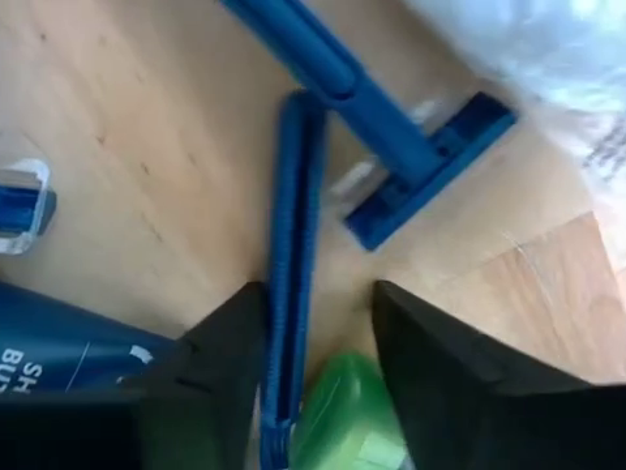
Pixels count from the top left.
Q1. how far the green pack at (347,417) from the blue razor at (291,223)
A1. 0.048 meters

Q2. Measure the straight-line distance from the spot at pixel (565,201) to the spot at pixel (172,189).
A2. 0.093 meters

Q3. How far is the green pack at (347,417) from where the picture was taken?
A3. 0.102 meters

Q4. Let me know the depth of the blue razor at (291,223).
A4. 0.097 meters

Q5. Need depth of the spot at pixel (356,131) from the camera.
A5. 0.086 meters

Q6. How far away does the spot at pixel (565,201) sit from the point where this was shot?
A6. 0.105 meters

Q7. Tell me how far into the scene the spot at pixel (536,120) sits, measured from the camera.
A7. 0.097 meters

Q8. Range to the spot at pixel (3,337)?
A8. 0.083 meters

